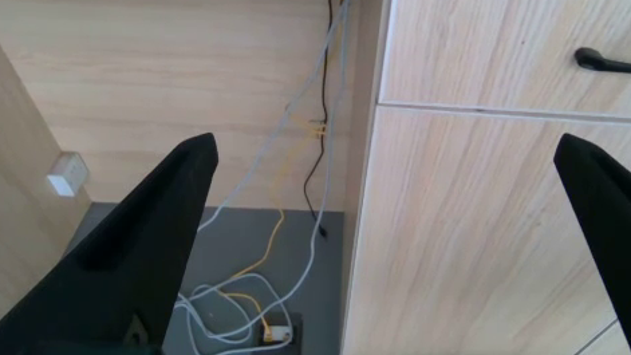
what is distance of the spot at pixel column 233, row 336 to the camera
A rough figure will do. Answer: 109 centimetres
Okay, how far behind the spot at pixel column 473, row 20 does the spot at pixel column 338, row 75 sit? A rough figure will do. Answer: 65 centimetres
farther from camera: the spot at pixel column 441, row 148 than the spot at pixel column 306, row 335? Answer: nope
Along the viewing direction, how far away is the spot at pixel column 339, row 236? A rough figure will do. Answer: 124 centimetres
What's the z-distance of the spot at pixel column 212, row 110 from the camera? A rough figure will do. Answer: 106 centimetres
